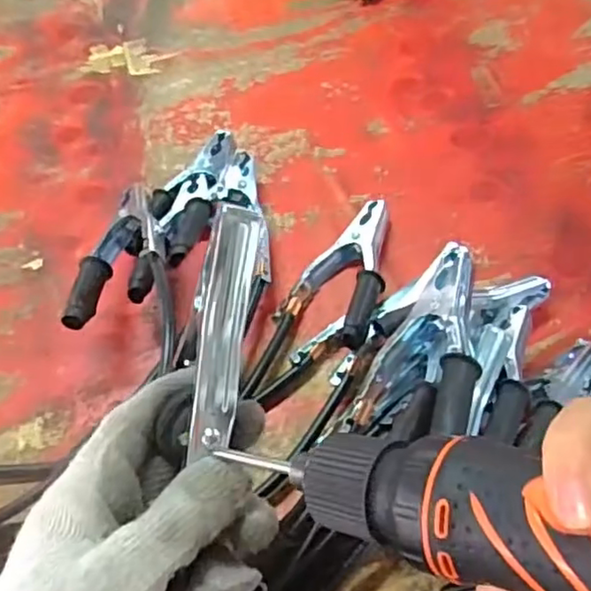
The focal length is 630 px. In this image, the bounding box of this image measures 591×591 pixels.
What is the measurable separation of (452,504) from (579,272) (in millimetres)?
397

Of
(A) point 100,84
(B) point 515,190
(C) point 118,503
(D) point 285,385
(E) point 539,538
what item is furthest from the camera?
(A) point 100,84

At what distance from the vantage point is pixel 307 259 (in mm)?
527

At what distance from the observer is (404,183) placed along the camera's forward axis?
1.849ft

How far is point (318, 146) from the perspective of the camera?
60.0cm

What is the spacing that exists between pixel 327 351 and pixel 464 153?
23.8cm

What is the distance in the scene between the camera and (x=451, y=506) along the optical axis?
0.16 metres

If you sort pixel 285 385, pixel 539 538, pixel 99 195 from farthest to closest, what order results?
pixel 99 195 → pixel 285 385 → pixel 539 538

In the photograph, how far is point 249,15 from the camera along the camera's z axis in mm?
720

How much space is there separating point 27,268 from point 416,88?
0.40 metres

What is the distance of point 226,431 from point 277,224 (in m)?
0.31

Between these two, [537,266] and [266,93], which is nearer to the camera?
[537,266]

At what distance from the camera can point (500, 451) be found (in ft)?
0.56

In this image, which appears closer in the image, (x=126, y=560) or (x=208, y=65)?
(x=126, y=560)

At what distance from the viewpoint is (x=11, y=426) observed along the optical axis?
484 millimetres

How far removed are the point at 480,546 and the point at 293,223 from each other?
0.42 meters

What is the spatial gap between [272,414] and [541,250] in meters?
0.26

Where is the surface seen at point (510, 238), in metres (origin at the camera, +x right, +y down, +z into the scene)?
(0.181, -0.048, 0.517)

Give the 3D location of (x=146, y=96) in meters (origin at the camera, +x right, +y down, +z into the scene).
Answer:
(-0.153, -0.206, 0.663)

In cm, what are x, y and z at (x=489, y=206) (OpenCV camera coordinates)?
(16.9, -7.7, 53.5)

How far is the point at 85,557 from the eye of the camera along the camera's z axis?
0.768 feet

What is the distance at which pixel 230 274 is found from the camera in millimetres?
277

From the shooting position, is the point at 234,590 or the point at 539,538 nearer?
the point at 539,538
